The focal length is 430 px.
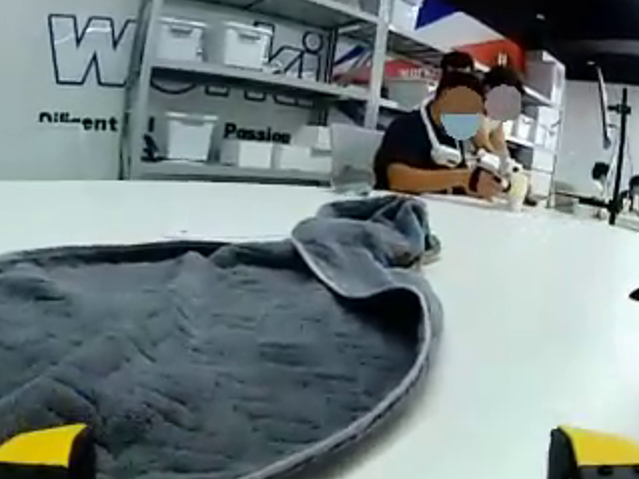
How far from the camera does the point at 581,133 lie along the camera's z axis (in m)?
5.209

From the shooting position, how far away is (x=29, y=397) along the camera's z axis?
13.3 cm

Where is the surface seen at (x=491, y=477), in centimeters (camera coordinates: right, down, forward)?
(8.2, 11.6, 17.0)

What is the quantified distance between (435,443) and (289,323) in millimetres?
141

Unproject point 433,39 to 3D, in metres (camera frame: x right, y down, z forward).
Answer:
(1.317, -2.367, 4.478)

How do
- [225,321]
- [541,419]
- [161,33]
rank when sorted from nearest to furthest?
[541,419] → [225,321] → [161,33]

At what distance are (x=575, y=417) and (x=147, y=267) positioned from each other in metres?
0.372

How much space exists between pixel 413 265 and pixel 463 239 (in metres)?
0.307

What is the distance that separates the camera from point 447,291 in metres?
0.464

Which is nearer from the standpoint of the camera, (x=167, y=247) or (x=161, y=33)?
(x=167, y=247)

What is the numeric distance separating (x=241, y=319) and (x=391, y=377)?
0.377 ft

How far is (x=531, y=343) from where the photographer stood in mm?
334

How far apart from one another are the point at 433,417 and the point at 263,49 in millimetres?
2662

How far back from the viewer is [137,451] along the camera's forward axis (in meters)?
0.146

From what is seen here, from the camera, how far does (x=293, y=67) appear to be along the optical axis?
3.563 meters

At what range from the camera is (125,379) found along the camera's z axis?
18.2 cm

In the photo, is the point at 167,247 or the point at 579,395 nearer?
the point at 579,395

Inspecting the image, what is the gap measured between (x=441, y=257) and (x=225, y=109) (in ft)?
9.497

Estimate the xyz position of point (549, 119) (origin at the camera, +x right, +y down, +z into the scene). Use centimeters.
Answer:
(313.3, -166.3, 503.5)

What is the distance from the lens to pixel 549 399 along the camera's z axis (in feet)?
0.791

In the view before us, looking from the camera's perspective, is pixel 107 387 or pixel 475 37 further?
pixel 475 37

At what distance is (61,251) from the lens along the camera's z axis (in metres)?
0.347

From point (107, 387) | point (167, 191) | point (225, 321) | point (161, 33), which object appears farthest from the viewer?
point (161, 33)
